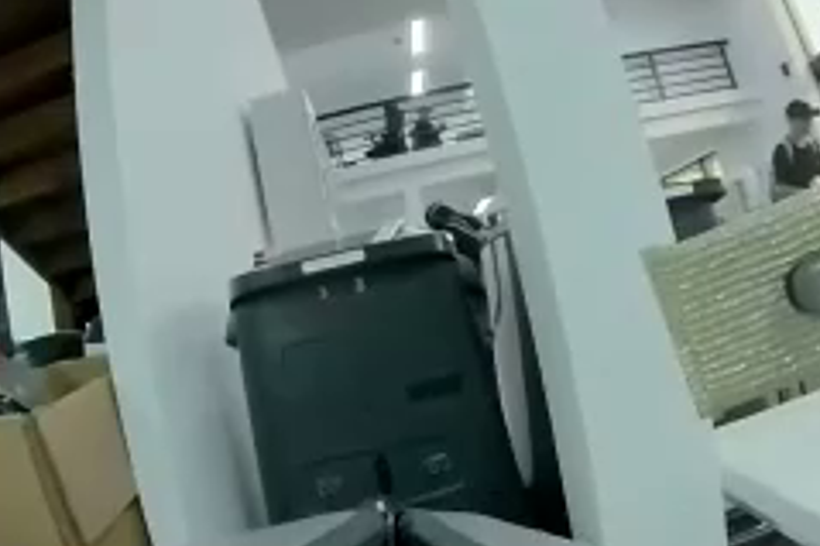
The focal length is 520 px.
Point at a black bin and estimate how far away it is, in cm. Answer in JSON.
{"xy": [372, 389], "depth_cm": 110.3}
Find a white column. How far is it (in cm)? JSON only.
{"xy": [547, 183], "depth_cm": 80.2}
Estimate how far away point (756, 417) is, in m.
0.934
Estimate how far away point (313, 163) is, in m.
2.323
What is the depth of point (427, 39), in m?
6.102
